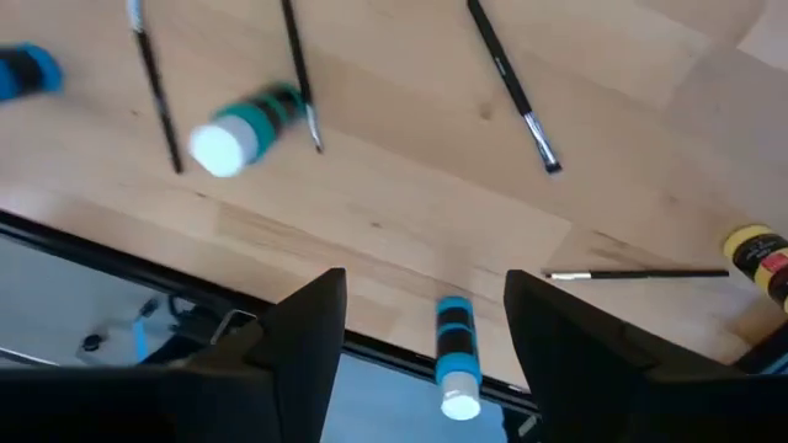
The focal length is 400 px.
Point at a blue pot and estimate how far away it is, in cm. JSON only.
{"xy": [456, 357], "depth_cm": 29.8}
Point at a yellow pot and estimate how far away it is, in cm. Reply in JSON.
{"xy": [757, 251], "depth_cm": 27.6}
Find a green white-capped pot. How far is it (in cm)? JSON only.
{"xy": [246, 123], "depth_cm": 20.7}
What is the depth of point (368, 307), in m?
0.371
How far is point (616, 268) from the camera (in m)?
0.324
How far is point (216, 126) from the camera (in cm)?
19.4
